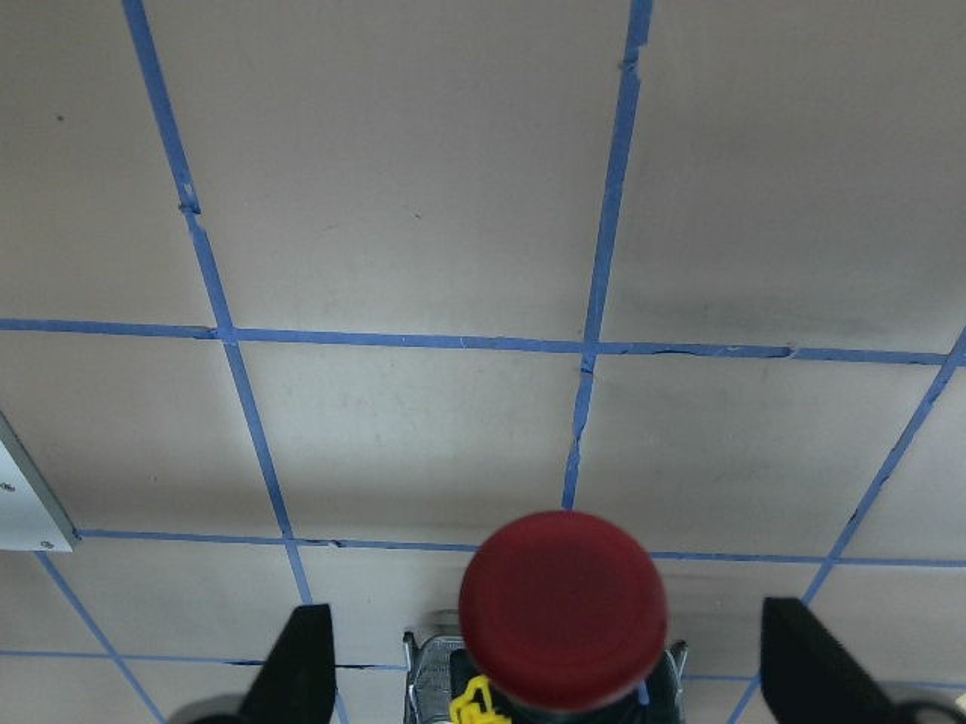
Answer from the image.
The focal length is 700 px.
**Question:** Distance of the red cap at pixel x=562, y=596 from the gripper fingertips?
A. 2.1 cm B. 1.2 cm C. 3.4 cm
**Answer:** C. 3.4 cm

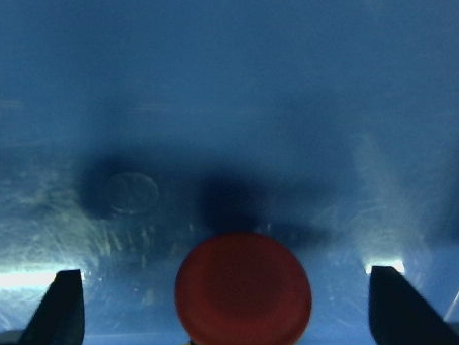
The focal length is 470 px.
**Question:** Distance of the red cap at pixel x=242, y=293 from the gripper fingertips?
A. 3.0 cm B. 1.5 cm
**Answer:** A. 3.0 cm

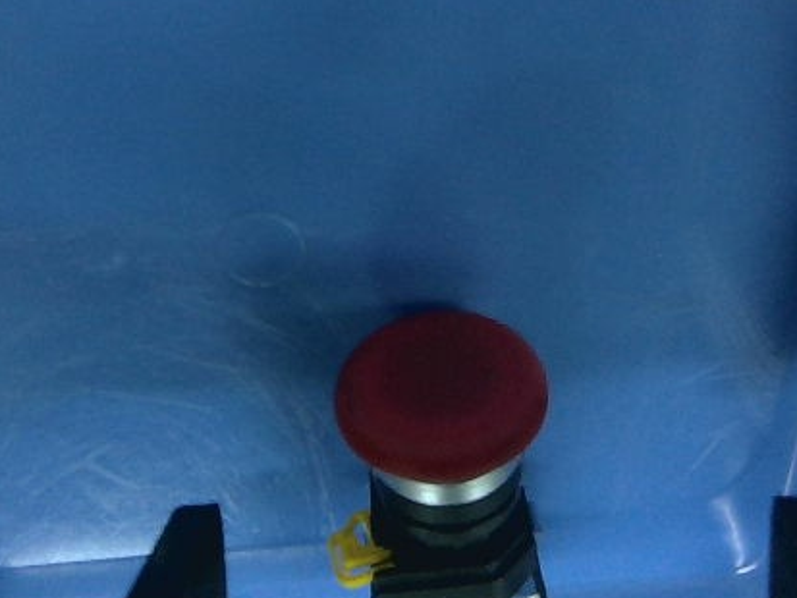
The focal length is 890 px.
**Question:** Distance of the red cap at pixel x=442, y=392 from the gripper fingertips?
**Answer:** 2.4 cm

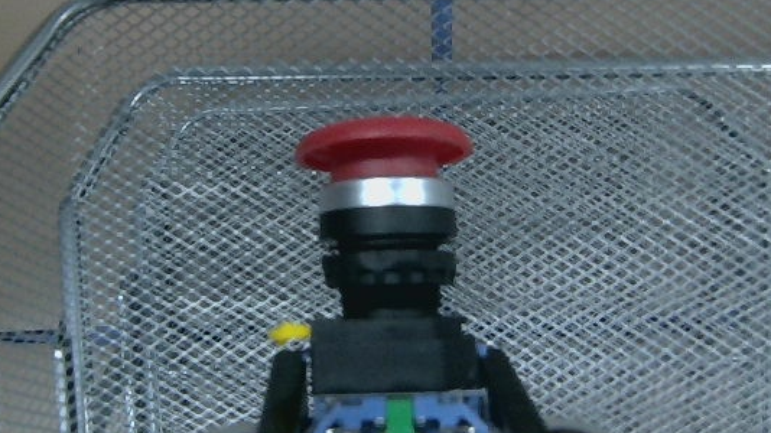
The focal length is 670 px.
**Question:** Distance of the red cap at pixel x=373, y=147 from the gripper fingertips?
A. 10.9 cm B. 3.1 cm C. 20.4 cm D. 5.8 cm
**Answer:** D. 5.8 cm

